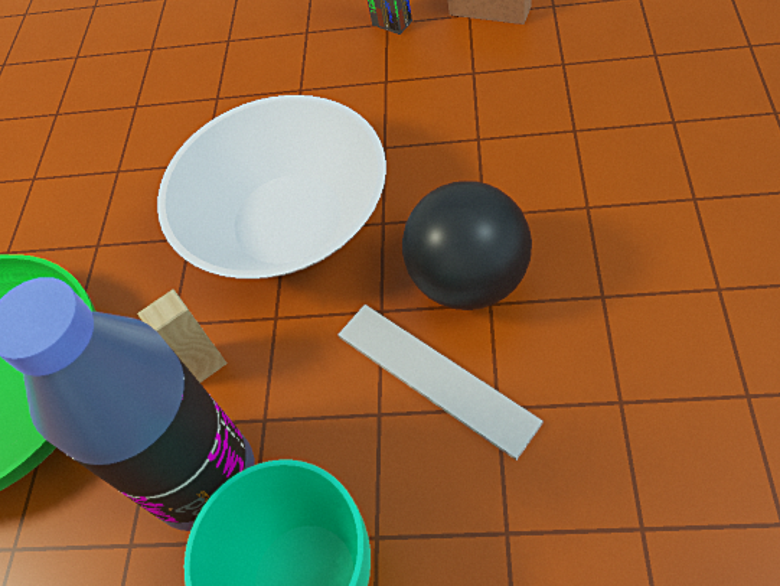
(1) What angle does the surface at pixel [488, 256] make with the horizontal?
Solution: 49 deg
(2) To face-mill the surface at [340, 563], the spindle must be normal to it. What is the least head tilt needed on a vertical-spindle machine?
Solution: 0 deg
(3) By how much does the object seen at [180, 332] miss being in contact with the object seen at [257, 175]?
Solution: 2 cm
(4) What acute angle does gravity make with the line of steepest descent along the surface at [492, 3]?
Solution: 0 deg
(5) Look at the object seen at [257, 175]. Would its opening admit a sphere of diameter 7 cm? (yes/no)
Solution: Yes
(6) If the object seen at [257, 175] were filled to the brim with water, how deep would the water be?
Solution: 4 cm
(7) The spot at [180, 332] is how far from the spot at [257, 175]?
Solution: 13 cm
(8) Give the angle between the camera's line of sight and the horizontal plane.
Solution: 58 deg
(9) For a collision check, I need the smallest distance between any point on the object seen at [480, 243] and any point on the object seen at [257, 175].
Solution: 2 cm
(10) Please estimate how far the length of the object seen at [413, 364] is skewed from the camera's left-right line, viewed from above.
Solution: 39 deg
